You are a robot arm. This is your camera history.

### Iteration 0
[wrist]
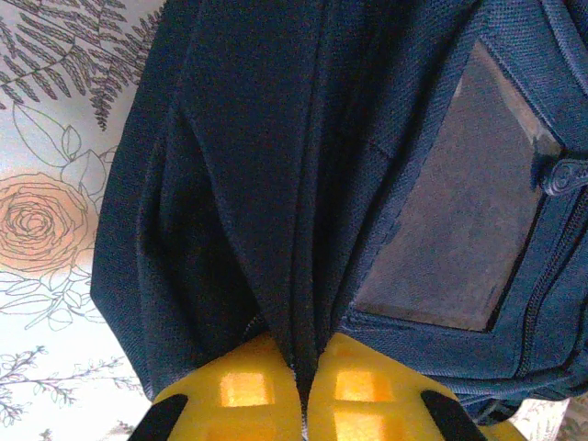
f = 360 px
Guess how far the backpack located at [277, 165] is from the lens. The backpack located at [277, 165] sits about 0.096 metres away.
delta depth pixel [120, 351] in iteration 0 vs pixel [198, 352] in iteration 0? Approximately 0.060 metres.

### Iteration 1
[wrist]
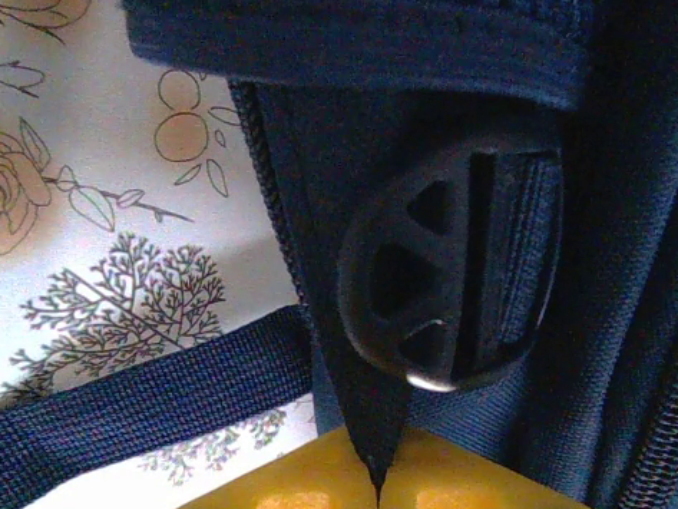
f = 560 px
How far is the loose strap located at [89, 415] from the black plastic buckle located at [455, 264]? That's roughly 0.098 metres.
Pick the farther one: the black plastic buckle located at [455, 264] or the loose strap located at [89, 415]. The loose strap is further.
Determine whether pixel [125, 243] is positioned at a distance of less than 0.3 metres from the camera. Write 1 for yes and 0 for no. 1

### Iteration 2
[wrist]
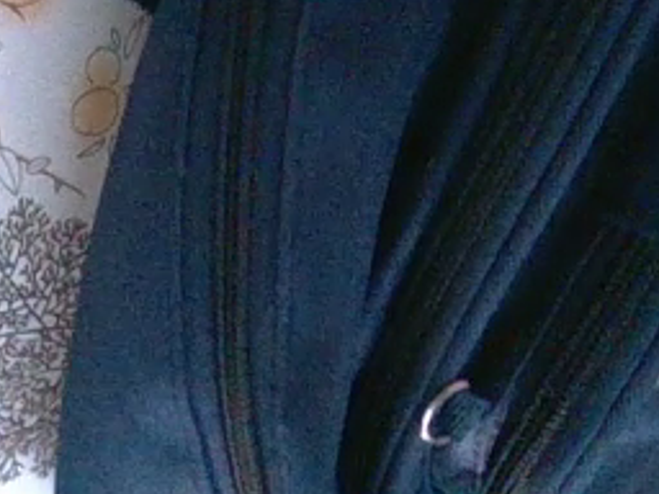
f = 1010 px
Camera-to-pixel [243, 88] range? It's 0.148 metres away.
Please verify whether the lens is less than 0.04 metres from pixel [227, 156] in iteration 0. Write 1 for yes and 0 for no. 0

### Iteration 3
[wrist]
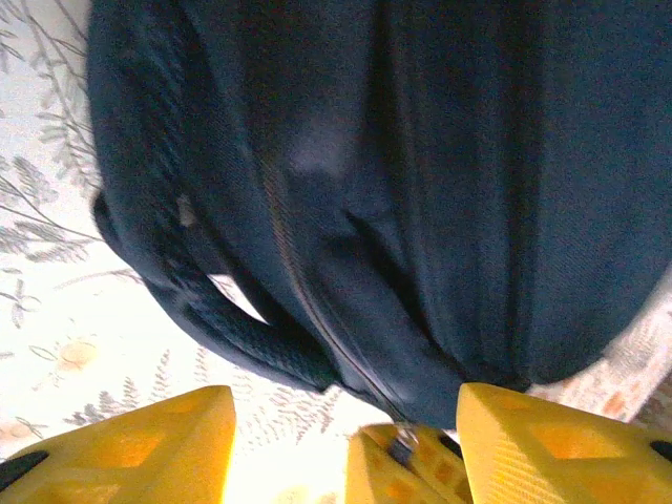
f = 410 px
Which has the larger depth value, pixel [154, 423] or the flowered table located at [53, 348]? It's the flowered table located at [53, 348].
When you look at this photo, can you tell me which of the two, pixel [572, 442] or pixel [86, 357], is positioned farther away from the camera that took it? I think pixel [86, 357].

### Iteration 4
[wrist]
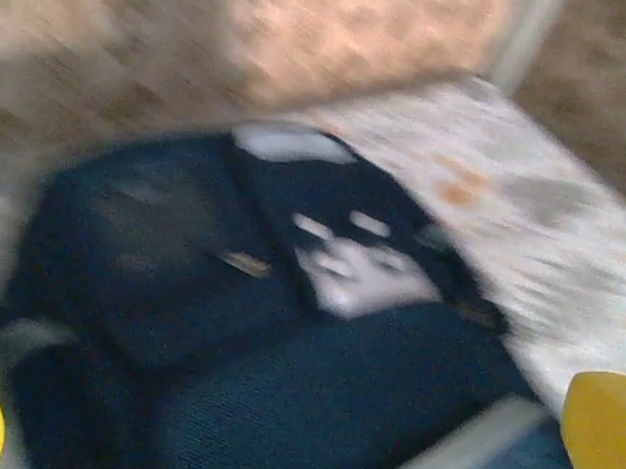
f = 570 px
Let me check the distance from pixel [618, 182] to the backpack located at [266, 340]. Approximately 0.632 metres.
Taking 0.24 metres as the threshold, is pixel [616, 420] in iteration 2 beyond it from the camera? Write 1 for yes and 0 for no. 0
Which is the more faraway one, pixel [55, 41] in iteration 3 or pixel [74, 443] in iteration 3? That would be pixel [55, 41] in iteration 3.
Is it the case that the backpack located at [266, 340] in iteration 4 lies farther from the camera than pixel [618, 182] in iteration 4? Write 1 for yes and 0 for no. 0
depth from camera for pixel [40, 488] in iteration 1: Somewhere near 0.126 metres.
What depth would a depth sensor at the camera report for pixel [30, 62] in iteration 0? 0.127 metres.
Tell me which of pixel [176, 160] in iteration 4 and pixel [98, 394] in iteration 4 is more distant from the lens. That would be pixel [176, 160] in iteration 4.
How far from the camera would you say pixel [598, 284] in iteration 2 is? The camera is 0.172 metres from pixel [598, 284] in iteration 2.
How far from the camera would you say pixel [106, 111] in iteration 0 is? 0.142 metres, roughly.
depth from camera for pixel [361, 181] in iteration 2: It's about 0.156 metres away.
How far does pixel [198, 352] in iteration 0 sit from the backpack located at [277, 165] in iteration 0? Just about 0.059 metres.
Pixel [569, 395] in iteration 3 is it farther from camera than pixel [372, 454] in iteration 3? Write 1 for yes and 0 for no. 1
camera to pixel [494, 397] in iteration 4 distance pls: Depth: 0.378 metres.
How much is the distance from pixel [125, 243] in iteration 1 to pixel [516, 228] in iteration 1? roughly 0.089 metres
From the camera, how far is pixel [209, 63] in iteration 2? Estimated at 0.152 metres.
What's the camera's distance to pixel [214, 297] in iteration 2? 0.157 metres or so.
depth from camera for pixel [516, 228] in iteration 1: It's roughly 0.069 metres from the lens.
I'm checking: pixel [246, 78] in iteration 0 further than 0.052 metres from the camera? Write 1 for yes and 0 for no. 1
